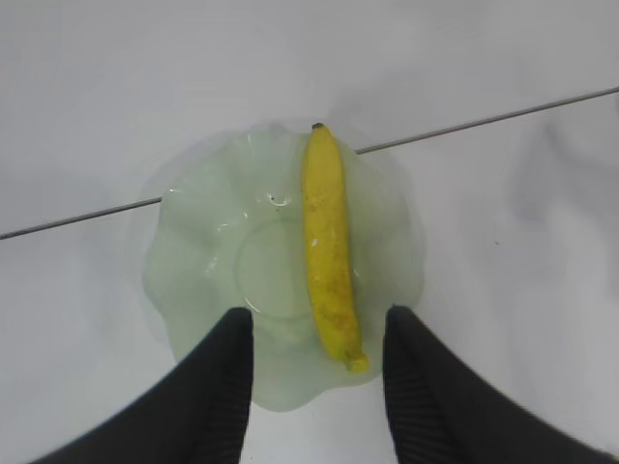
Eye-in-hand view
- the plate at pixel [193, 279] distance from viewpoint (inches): 15.5
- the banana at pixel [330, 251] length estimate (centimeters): 19.1
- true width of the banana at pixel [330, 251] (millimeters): 38
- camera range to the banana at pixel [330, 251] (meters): 0.388
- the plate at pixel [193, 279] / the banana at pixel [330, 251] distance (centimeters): 11.5
